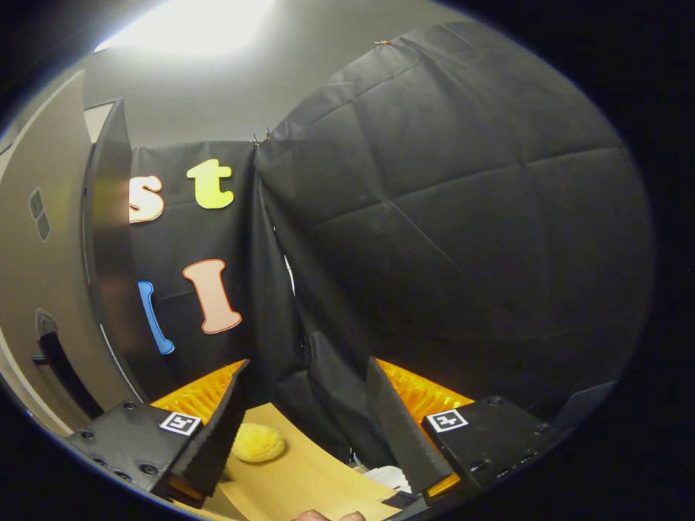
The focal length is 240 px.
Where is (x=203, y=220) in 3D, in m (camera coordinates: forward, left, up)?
(0.793, 0.569, 0.190)

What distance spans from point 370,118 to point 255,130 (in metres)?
0.89

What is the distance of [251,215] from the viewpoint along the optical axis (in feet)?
3.21

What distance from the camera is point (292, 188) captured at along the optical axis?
826 mm

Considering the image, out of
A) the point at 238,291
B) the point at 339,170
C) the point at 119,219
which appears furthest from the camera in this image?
the point at 238,291

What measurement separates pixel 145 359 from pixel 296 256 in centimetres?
69.8

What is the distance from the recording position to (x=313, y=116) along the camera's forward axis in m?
0.69

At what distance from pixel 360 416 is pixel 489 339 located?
2.340 feet

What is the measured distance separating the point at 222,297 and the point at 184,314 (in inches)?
6.79

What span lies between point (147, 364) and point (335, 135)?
0.89m

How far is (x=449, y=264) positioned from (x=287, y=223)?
681mm

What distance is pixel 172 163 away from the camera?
70.8 cm

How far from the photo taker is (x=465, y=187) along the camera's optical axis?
409 millimetres

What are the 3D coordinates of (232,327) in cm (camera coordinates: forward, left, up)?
(79.8, 44.3, -30.1)

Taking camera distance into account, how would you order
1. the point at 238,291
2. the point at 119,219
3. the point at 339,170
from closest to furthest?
1. the point at 119,219
2. the point at 339,170
3. the point at 238,291

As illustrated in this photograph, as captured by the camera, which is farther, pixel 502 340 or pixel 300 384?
pixel 300 384

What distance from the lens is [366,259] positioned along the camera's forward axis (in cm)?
64.4

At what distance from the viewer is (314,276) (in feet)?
2.88

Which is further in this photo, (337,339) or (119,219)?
(337,339)

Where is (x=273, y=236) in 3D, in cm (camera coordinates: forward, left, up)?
(99.8, 32.9, 12.5)

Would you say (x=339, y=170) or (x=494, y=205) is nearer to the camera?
(x=494, y=205)

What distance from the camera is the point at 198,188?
2.603ft

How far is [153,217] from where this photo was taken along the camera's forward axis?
0.62 metres
